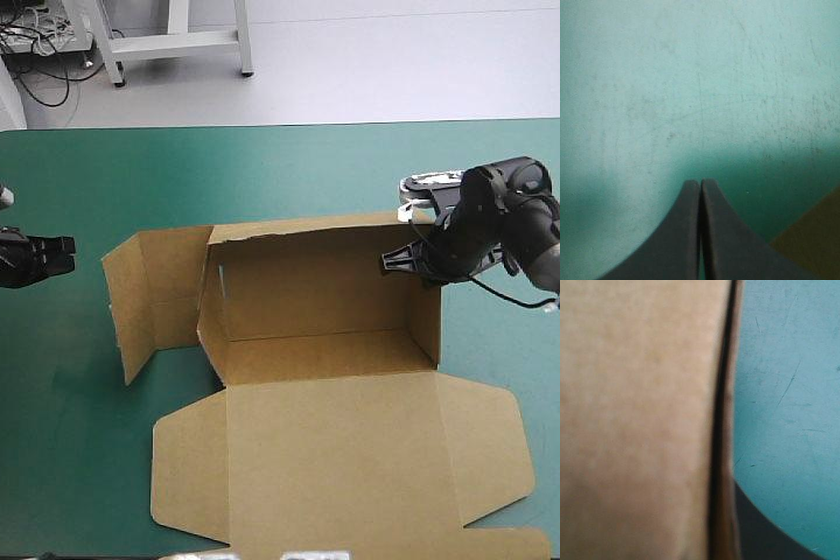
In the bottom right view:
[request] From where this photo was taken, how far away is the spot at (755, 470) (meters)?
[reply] 0.254
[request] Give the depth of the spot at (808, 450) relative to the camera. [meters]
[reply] 0.247
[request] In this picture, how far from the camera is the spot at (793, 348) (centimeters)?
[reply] 23.6
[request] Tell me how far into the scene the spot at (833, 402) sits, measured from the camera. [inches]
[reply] 9.4
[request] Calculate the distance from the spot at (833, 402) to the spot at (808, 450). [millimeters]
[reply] 46
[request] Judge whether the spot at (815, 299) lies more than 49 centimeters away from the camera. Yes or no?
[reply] no
